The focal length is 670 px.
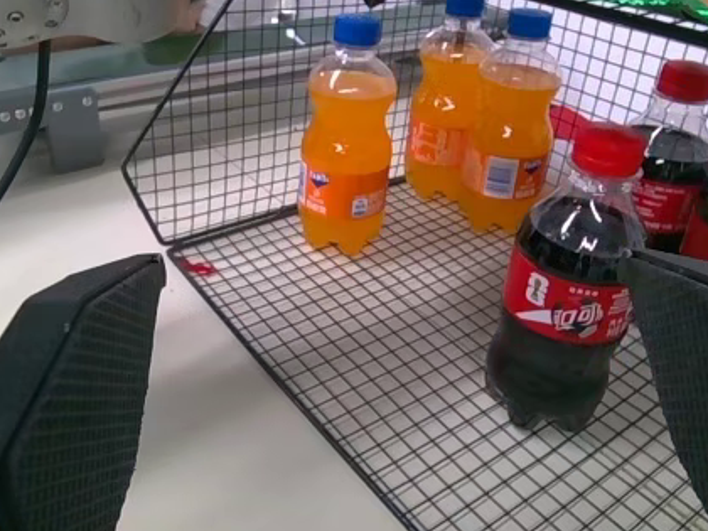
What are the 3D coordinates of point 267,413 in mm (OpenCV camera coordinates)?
(-44, 75, 339)

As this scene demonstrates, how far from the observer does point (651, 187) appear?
1.217ft

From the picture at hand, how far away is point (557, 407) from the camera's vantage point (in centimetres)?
32.6

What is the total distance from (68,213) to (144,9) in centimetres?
29.1

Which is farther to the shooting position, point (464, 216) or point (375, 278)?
point (464, 216)

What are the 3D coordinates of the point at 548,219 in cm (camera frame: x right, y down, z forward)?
(8.6, -2.0, 29.5)

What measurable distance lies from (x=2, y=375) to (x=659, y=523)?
31.4cm

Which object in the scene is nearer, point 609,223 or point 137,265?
point 137,265

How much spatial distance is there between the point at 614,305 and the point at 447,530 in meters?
0.12

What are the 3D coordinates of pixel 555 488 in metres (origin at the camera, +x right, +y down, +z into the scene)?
(0.094, 0.104, 0.317)

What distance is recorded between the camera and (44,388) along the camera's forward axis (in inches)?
2.55

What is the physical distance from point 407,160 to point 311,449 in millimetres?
283

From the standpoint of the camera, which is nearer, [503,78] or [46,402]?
[46,402]

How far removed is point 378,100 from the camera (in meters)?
0.41

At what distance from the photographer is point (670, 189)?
0.37 m

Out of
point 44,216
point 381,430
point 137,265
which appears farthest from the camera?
point 44,216

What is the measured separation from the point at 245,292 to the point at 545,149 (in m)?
0.23

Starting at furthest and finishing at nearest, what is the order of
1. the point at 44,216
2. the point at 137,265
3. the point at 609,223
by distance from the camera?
the point at 44,216
the point at 609,223
the point at 137,265

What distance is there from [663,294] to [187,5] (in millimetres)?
207

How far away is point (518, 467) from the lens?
326 mm

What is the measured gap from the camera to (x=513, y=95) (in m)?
0.44

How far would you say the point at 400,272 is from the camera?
45.0cm

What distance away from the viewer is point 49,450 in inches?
2.55
